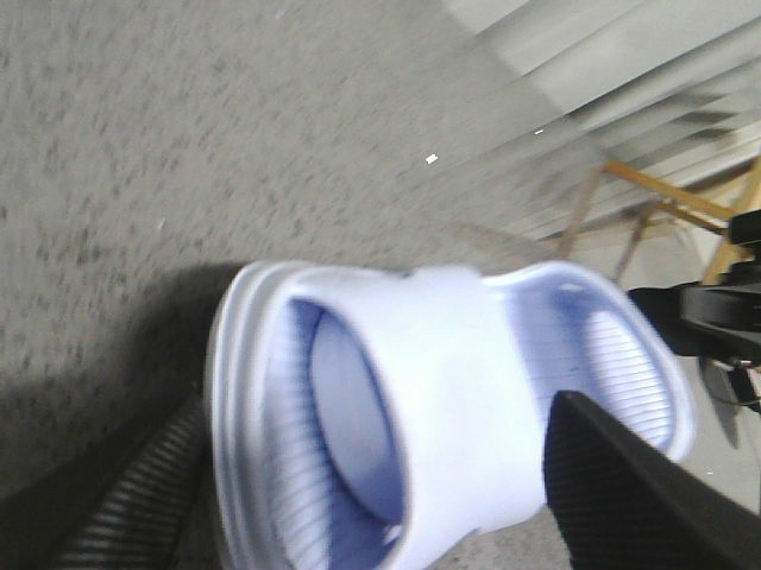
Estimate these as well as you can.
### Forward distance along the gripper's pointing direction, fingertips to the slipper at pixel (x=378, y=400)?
Roughly 0.026 m.

